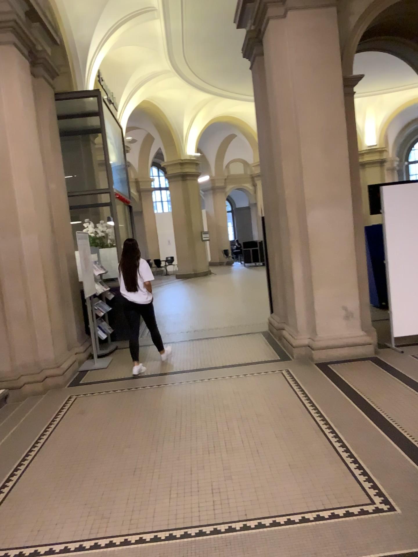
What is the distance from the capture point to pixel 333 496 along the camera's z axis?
8.78 ft

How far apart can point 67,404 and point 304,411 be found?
93.5 inches

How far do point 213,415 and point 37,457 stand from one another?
145cm

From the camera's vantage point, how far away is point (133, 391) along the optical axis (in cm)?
488

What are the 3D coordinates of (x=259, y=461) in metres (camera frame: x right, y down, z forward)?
(0.33, 1.25, 3.16)

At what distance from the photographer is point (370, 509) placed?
2516mm

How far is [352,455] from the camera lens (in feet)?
10.2

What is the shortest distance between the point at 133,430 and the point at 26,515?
119 cm

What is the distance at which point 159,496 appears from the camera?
2.87 m

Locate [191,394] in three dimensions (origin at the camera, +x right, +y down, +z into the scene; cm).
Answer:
(-18, 116, 462)

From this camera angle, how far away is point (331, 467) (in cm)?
298

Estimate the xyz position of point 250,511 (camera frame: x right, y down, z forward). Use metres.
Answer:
(0.23, 1.32, 2.62)

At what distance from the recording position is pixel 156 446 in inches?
140

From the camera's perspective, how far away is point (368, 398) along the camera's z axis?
159 inches

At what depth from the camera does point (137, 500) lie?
284cm
